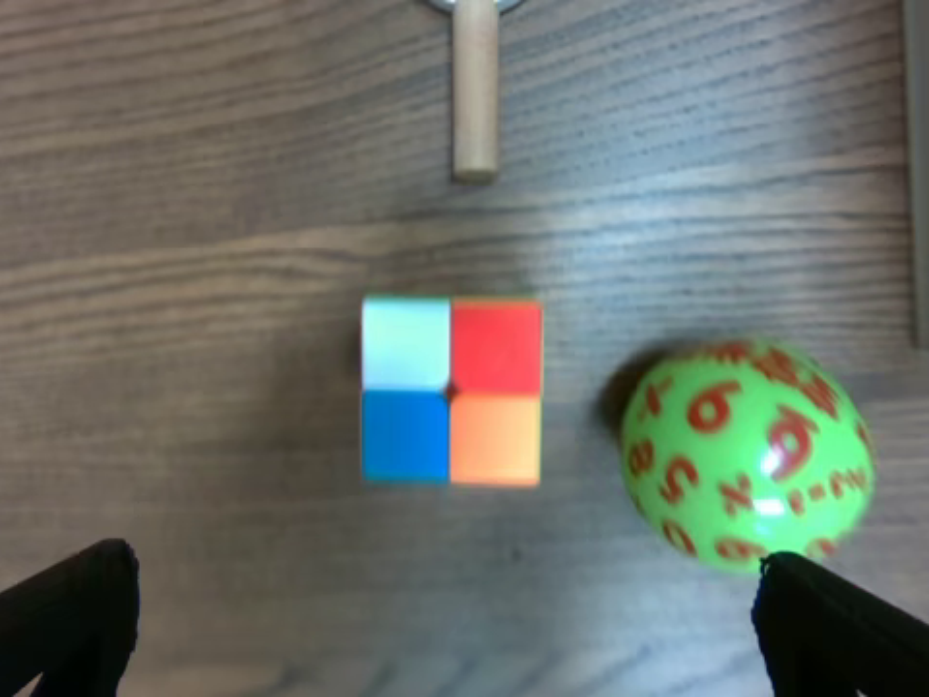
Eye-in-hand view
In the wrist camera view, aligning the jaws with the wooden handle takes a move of 0.3 inches to the right and 2.2 inches up.
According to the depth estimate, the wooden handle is 7.6 inches from the camera.
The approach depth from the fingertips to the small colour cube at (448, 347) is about 3.2 inches.
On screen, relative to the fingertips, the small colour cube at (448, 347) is higher.
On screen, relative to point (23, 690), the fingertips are higher.
